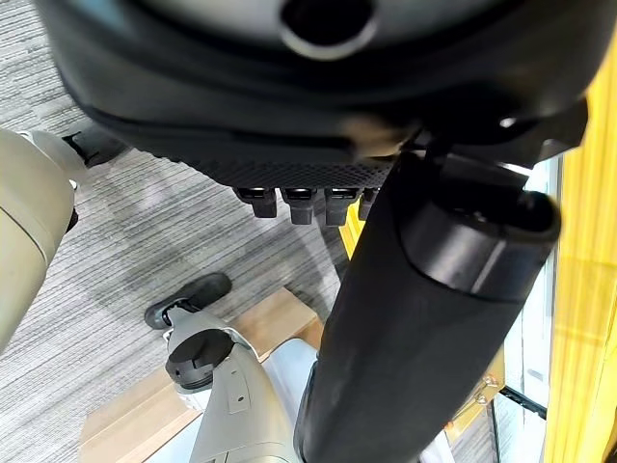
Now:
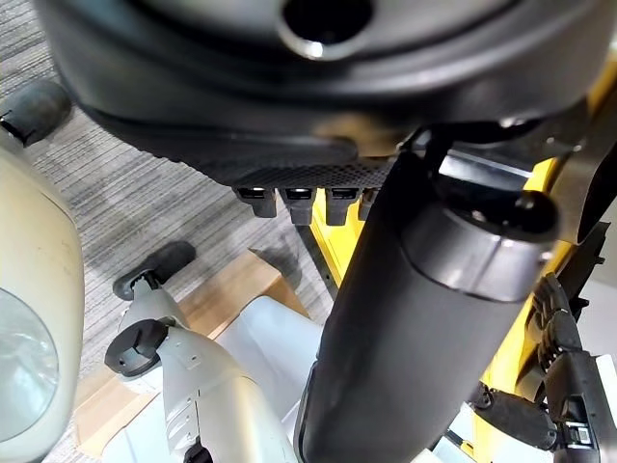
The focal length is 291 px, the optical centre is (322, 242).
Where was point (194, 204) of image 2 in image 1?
[236, 236]
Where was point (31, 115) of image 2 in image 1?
[98, 138]
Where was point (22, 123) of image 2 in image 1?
[88, 145]
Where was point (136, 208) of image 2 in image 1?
[181, 236]
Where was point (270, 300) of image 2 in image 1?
[303, 344]
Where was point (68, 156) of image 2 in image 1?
[126, 181]
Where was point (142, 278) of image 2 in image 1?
[175, 306]
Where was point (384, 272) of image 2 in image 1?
on the gripper
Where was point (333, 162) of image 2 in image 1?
on the gripper
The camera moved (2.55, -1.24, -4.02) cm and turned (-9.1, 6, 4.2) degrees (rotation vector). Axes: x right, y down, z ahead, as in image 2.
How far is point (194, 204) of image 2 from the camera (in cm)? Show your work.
Same point in image 1: (236, 236)
Lens distortion: small
With the camera's turn undone = (236, 236) rotated by (9.1, -6, -4.2) degrees = (198, 196)
Shift in y = 196 − 204 = -8 px, too small to triangulate
Depth by eye ≈ 62.0 cm
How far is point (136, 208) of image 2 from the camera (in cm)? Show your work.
Same point in image 1: (181, 236)
Lens distortion: small
With the camera's turn undone = (181, 236) rotated by (9.1, -6, -4.2) degrees = (137, 200)
Shift in y = 200 − 208 = -8 px, too small to triangulate
Depth by eye ≈ 56.6 cm
